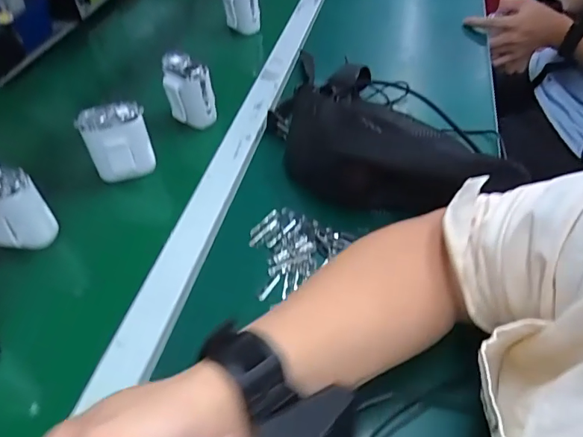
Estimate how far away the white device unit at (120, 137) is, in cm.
53.5
